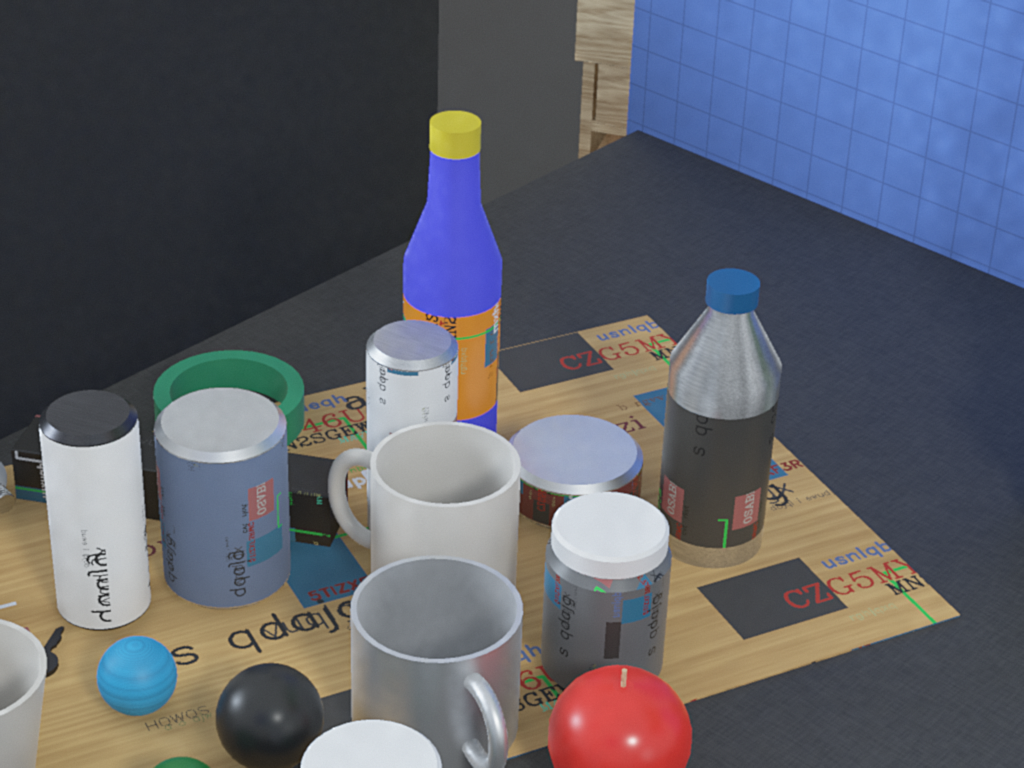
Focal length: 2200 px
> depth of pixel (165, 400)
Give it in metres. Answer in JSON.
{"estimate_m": 1.41}
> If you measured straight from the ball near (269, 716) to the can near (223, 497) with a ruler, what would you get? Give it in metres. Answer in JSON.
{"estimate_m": 0.15}
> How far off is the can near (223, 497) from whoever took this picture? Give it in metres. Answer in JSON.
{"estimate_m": 1.22}
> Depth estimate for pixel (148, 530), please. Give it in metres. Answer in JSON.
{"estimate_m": 1.33}
